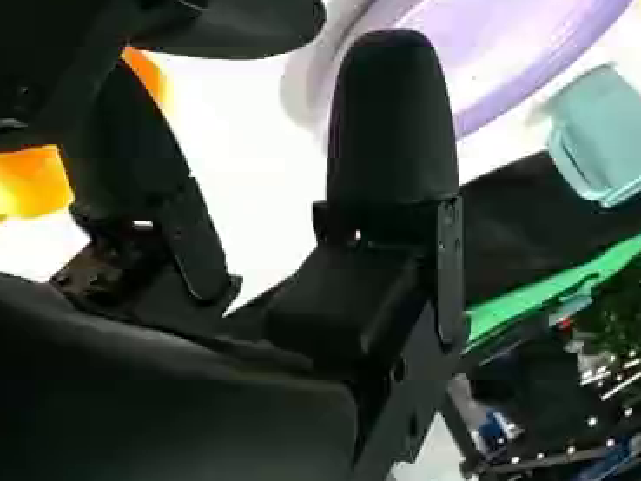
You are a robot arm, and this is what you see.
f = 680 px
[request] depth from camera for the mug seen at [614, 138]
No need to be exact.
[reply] 0.52 metres
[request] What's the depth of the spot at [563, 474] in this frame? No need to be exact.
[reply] 4.85 metres
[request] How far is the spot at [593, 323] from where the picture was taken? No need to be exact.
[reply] 4.07 metres
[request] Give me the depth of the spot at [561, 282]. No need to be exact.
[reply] 1.03 metres
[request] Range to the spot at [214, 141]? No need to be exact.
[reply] 0.33 metres
